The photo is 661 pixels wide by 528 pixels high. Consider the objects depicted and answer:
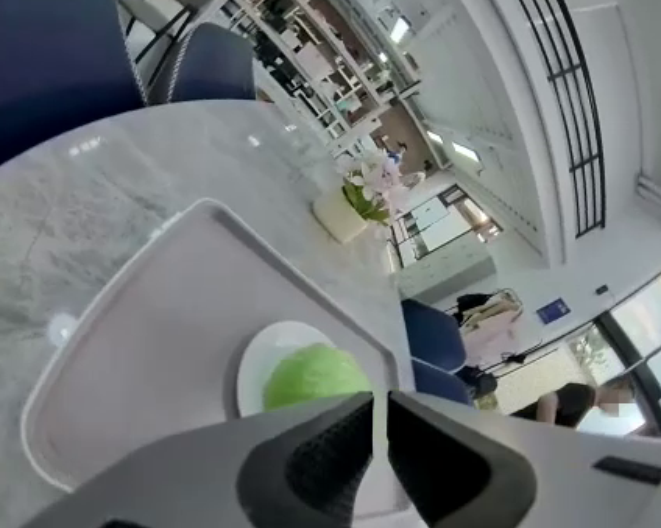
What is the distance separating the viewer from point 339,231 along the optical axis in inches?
18.25

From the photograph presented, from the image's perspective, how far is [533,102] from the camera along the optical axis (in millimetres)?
1672

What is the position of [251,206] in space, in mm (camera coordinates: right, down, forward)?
(-106, -77, 315)

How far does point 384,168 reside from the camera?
385mm

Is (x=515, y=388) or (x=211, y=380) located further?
(x=515, y=388)

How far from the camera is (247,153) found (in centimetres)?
37.3

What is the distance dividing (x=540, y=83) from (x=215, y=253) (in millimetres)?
3168

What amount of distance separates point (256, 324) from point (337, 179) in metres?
0.626

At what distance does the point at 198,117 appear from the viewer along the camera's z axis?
31.2cm

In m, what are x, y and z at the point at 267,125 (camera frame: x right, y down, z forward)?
(-0.153, -0.316, 0.511)

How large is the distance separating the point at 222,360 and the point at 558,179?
3.530 m

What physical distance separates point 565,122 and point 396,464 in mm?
3715

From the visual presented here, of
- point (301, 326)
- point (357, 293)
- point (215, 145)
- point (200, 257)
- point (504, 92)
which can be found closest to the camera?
point (200, 257)

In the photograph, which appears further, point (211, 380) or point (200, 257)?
point (200, 257)

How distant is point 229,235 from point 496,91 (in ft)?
10.407

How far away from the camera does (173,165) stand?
0.235 m

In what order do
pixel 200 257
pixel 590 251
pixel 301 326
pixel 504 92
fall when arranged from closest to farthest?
pixel 200 257 < pixel 301 326 < pixel 504 92 < pixel 590 251

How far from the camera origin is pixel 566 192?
2.025m

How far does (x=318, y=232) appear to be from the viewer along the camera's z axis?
0.434 metres

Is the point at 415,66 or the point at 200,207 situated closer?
the point at 200,207

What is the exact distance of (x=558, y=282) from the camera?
7.727 feet

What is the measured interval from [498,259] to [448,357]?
3.560m

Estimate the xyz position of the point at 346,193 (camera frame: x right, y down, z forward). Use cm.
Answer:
(2.8, -13.0, 43.0)
